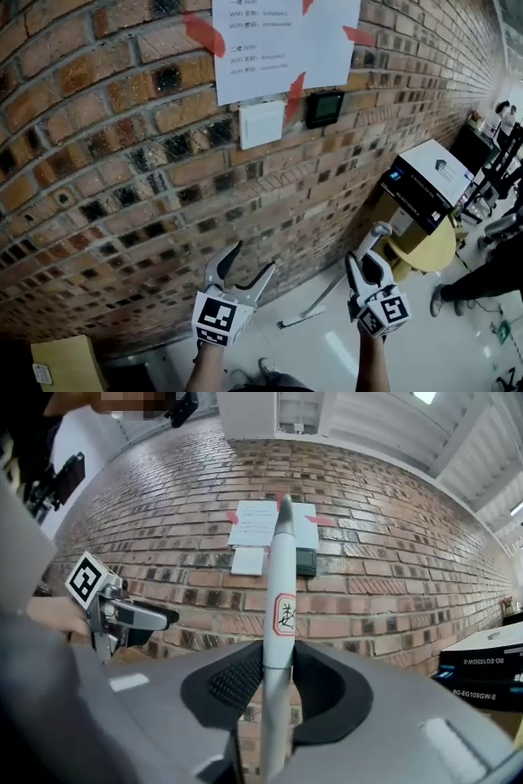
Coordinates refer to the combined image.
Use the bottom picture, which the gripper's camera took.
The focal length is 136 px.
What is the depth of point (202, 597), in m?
0.36
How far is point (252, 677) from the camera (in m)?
0.09
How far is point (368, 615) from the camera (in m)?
0.34
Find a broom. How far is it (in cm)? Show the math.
Location: (279, 589)
Edge pixels: (263, 640), (294, 642)
Span in pixels = √((294 - 263)² + (642 - 640)²) = 31 px
Real span ≈ 2.3 cm
Distance from the camera = focal length × real span / span in pixels = 136 × 2.3 / 31 = 10.1 cm
